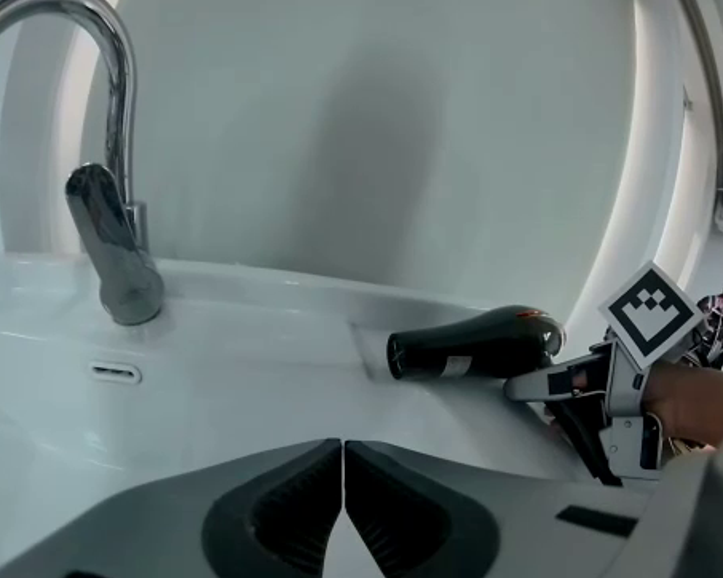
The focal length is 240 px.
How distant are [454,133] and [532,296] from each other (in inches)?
20.57

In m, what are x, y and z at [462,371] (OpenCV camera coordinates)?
(0.101, 0.079, 0.223)

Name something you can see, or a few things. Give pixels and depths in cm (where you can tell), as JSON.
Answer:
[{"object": "tap", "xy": [110, 245]}, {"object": "hair dryer", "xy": [497, 340], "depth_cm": 22.0}]

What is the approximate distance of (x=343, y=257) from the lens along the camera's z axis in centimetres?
44.0

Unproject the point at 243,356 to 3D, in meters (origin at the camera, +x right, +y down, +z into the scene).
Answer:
(-0.109, 0.061, 0.199)

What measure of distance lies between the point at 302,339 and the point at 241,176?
10.95 inches

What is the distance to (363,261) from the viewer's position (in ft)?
1.49

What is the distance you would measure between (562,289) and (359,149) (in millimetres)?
802

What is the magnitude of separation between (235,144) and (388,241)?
12.04 inches

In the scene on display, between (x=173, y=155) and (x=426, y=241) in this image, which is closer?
(x=173, y=155)

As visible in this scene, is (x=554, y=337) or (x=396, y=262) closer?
(x=554, y=337)

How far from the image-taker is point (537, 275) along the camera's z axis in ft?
2.09

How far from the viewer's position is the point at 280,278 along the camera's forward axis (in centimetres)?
25.3

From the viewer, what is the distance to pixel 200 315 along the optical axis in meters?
0.22

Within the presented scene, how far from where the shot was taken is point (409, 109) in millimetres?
377

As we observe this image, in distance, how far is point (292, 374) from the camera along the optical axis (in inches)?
8.03

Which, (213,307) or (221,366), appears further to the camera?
(213,307)

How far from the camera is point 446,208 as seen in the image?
1.533ft
